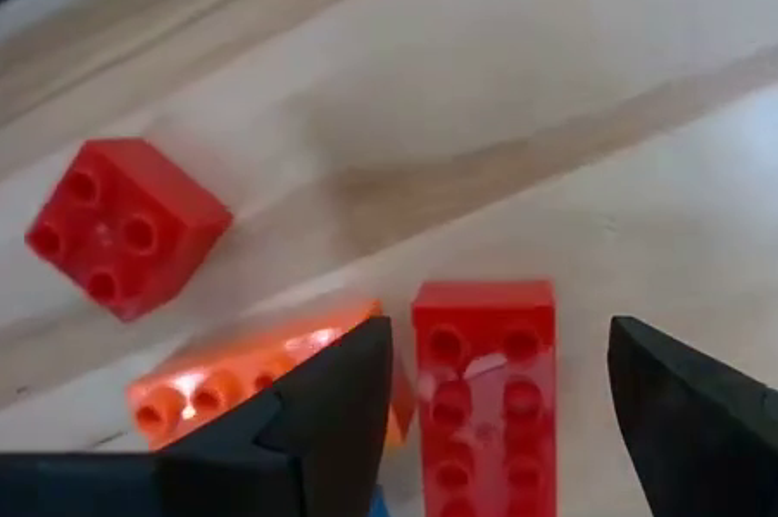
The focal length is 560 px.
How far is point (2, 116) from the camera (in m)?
0.140
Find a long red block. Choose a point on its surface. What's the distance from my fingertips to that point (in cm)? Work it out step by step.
Where the fingertips would meet: pixel (507, 345), depth ≈ 11.0 cm
Long red block: pixel (485, 407), depth ≈ 11.5 cm
Ahead = object depth − fingertip depth = 11.5 − 11.0 = 0.5 cm
Right of the fingertips ≈ -0.4 cm
Down from the fingertips ≈ 1.4 cm
Total distance = √(ahead² + right² + down²) = √(0.5² + (-0.4)² + 1.4²) = 1.5 cm
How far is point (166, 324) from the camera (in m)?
0.147
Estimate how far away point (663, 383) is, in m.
0.083
